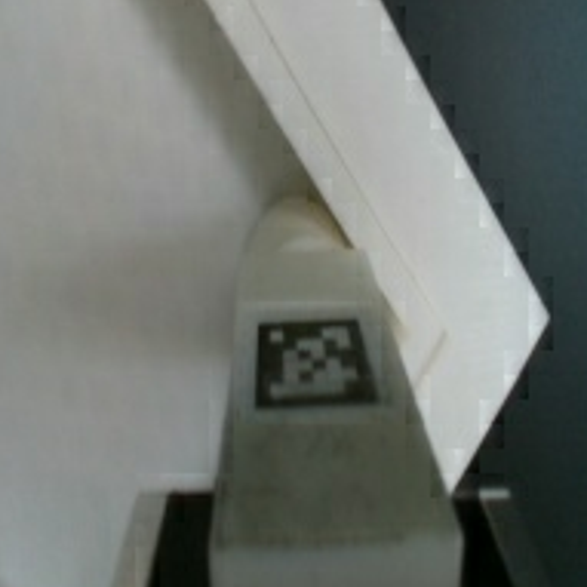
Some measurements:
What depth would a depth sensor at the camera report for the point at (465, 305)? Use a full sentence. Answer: The estimated depth of the point at (465, 305) from the camera is 0.125 m.
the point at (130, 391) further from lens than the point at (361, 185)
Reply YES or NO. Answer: YES
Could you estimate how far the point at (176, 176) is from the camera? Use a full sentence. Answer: The distance between the camera and the point at (176, 176) comes out to 0.132 m.
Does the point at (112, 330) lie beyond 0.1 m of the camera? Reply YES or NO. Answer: YES
